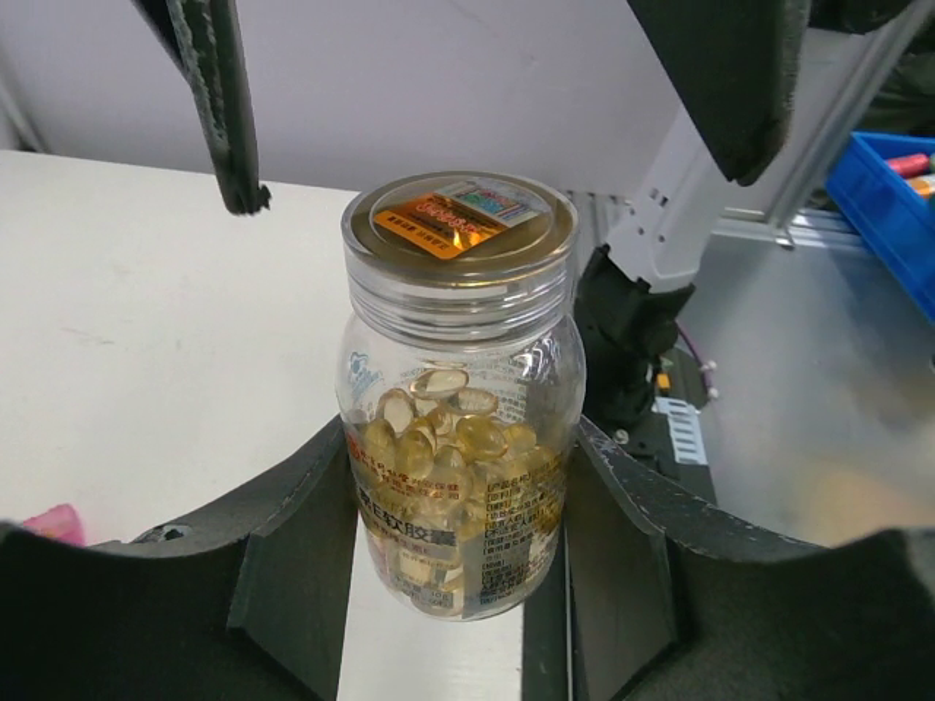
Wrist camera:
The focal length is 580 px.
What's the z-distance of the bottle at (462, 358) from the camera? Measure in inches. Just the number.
3.7
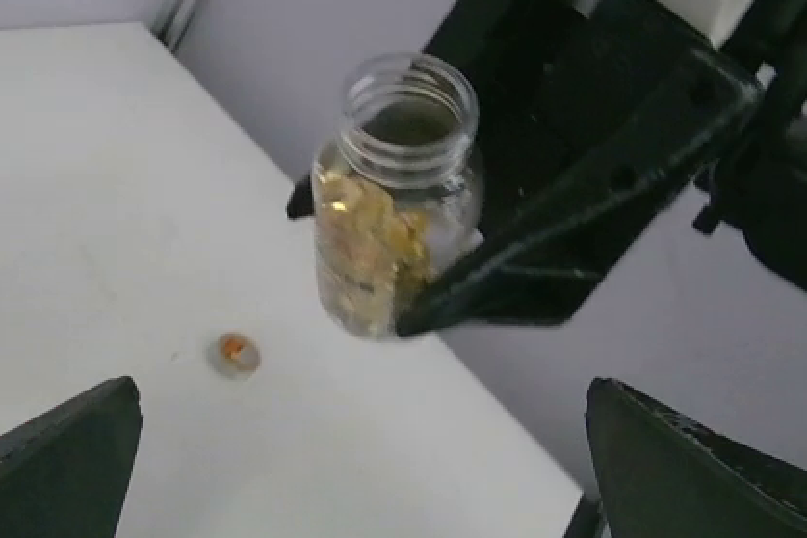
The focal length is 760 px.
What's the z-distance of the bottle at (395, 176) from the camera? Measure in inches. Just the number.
7.9
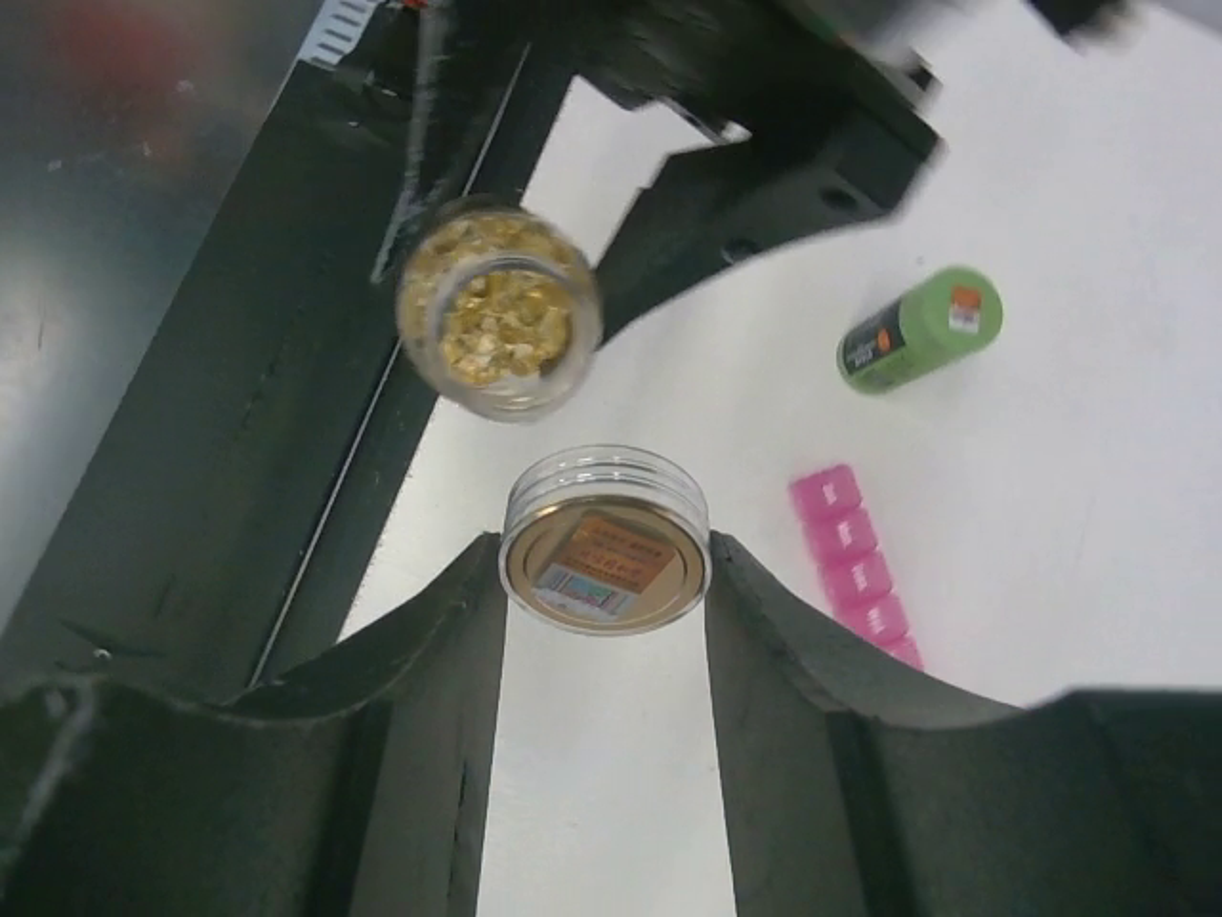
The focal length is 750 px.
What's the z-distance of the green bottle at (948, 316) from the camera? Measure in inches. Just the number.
15.9
